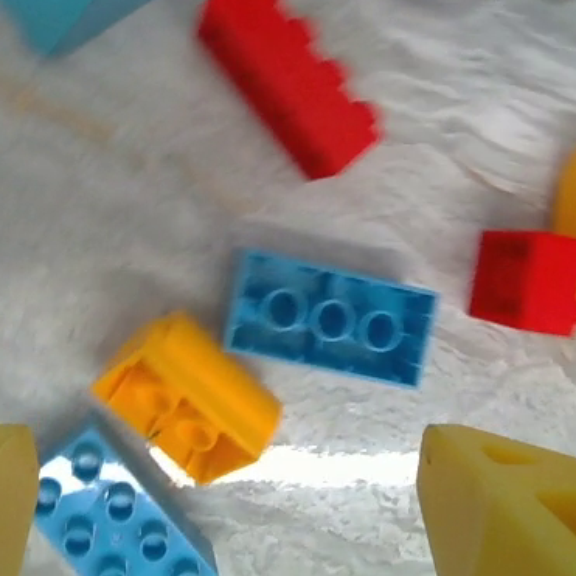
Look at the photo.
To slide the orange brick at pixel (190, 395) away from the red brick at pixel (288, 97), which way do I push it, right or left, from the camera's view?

Left.

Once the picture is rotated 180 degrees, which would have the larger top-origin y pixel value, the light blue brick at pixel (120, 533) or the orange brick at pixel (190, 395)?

The orange brick.

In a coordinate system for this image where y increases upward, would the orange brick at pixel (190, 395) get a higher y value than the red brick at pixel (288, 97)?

No.

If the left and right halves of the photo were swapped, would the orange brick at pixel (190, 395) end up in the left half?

No.

